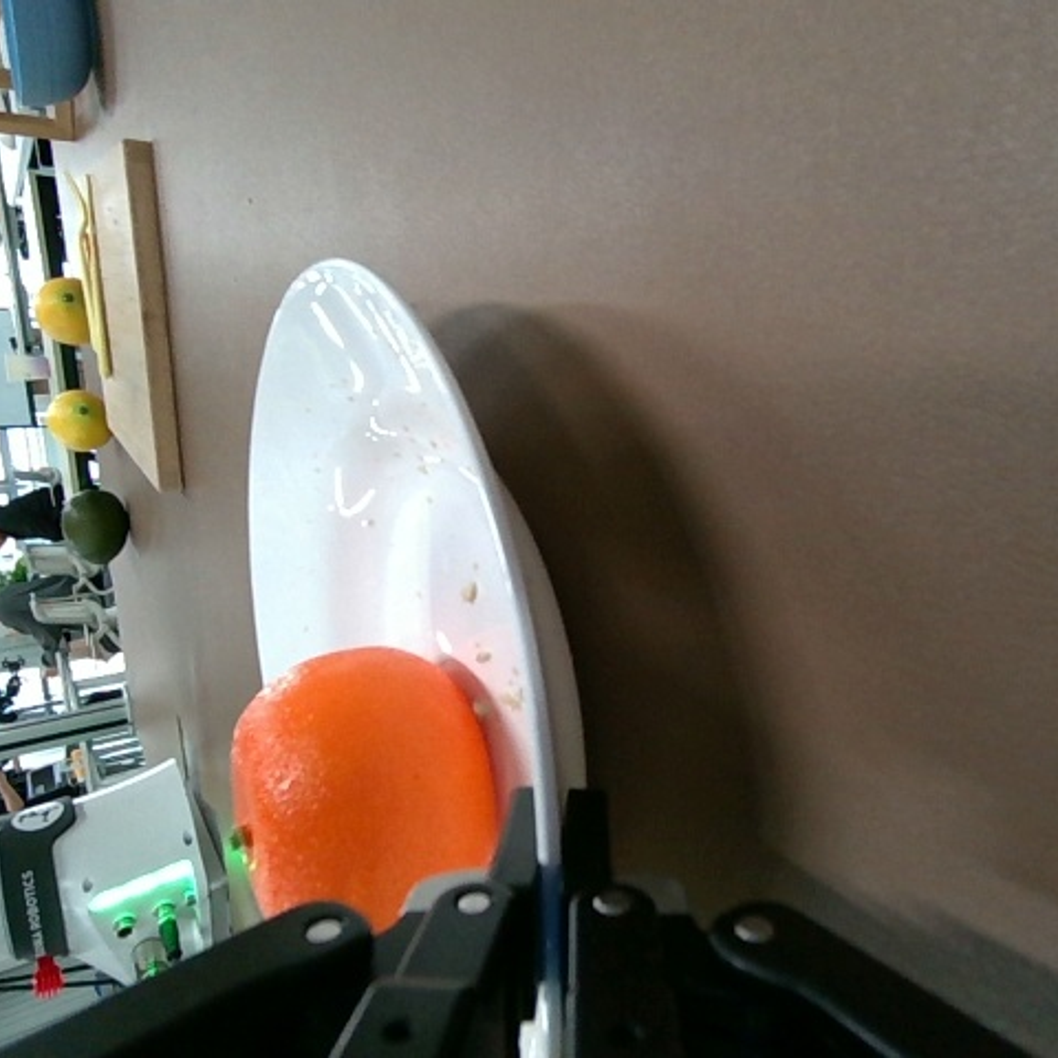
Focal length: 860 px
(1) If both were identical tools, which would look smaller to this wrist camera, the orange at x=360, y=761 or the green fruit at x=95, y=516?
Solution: the green fruit
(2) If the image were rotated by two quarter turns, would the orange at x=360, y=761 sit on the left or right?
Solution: right
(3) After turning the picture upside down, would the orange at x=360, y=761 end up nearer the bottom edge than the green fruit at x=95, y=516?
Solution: no
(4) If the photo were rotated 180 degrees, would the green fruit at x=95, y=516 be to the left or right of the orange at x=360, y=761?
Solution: right
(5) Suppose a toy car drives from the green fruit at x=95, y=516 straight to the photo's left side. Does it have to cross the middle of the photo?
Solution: no
